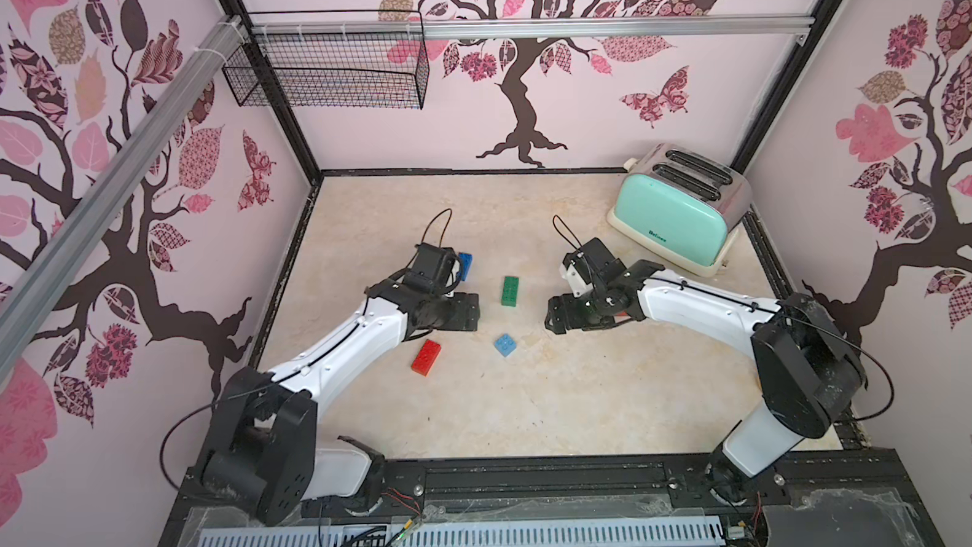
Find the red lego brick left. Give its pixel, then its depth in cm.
(423, 362), 88.0 cm
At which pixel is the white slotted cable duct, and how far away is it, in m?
(701, 533), 0.718 m
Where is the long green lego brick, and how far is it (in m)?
(510, 287), 0.991 m
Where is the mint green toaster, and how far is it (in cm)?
(689, 208), 92.5 cm
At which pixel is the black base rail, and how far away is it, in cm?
(855, 489), 75.5 cm
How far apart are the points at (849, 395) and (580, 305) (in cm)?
39.7
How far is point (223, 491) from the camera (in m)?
0.421
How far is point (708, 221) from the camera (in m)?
0.904
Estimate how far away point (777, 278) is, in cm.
107.2
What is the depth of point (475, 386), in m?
0.870
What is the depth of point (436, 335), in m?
0.936
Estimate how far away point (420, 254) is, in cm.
69.7
